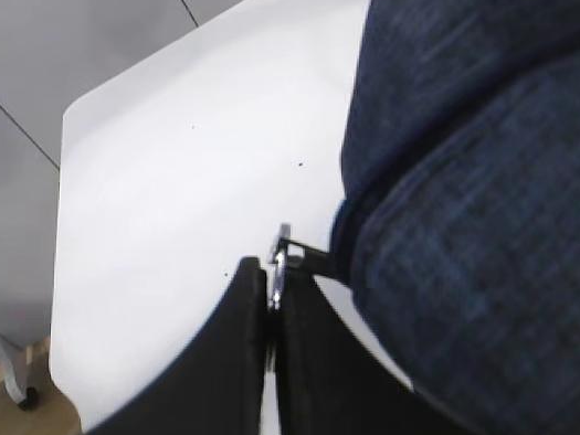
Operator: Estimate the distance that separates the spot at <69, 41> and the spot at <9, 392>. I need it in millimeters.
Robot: 856 mm
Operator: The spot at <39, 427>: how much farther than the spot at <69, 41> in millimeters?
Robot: 379 mm
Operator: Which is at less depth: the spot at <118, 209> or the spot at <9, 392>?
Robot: the spot at <118, 209>
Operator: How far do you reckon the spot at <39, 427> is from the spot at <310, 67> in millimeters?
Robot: 1119 mm
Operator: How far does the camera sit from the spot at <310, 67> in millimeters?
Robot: 480 mm
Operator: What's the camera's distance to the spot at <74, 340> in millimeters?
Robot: 372 mm
